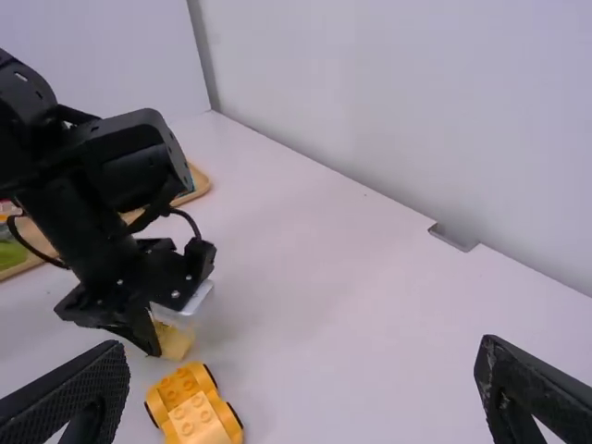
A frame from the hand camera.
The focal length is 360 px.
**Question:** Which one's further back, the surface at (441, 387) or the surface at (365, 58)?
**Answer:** The surface at (365, 58) is farther.

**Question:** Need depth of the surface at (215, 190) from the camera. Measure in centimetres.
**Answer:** It's 64.8 centimeters away.

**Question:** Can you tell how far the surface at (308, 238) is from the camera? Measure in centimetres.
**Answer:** About 52.0 centimeters from the camera.

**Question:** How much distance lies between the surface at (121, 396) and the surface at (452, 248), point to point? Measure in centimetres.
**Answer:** Around 46.5 centimeters.

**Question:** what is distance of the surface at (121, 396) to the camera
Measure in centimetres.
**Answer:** 9.3 centimeters from the camera.

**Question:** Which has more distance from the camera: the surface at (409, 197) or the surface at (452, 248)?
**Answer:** The surface at (409, 197) is deeper.

